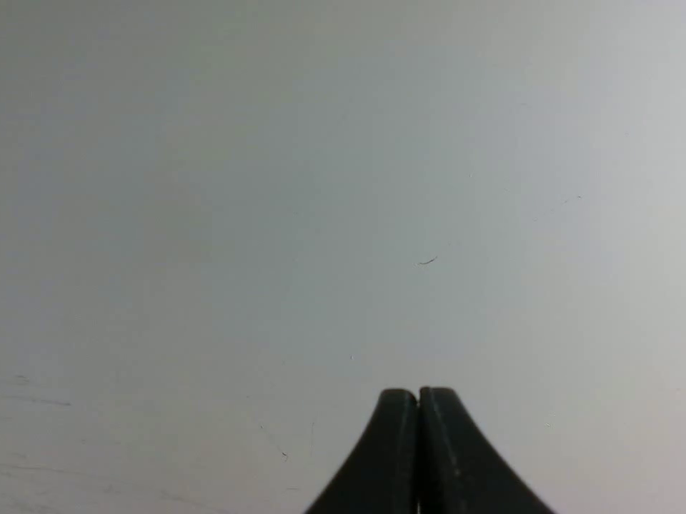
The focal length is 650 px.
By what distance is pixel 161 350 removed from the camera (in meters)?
0.34

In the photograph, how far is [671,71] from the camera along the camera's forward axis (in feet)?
1.10

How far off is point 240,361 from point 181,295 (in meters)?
0.04

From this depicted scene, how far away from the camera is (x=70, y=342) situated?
335mm

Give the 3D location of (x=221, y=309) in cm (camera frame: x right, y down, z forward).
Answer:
(-6.1, 2.7, 33.6)

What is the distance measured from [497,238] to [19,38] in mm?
256

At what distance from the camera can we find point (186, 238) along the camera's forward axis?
1.096ft

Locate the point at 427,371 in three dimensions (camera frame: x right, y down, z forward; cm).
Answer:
(4.5, 6.1, 33.9)

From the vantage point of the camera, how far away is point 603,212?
339mm

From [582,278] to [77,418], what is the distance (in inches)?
10.63

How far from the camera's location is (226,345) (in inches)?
13.26

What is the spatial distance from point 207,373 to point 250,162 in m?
0.11

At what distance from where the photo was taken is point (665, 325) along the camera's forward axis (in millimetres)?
343

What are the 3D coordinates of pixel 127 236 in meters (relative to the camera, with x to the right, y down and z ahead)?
(-0.106, -0.010, 0.333)

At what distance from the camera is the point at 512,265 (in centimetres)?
34.0

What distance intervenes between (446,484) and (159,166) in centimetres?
28.2

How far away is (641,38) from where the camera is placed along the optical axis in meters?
0.34

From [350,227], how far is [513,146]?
0.315ft
